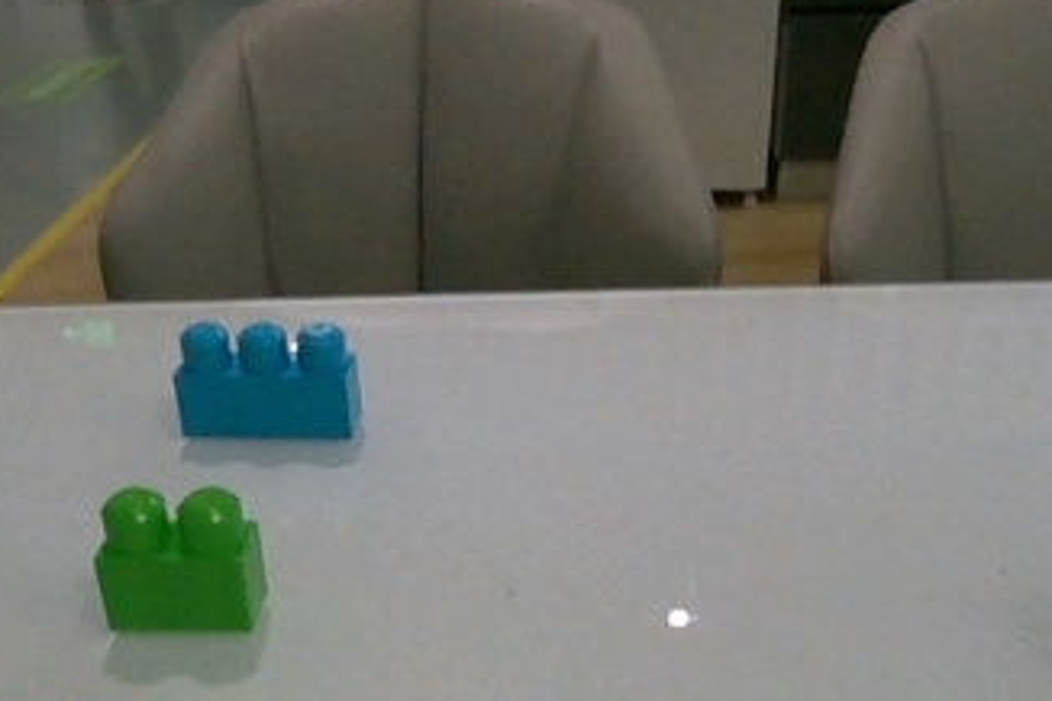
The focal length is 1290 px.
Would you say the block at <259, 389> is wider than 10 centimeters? No.
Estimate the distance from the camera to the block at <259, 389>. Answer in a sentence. The camera sees the block at <259, 389> at a depth of 70.5 centimeters.
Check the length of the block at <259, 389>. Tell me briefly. Lengthwise, the block at <259, 389> comes in at around 10.1 centimeters.
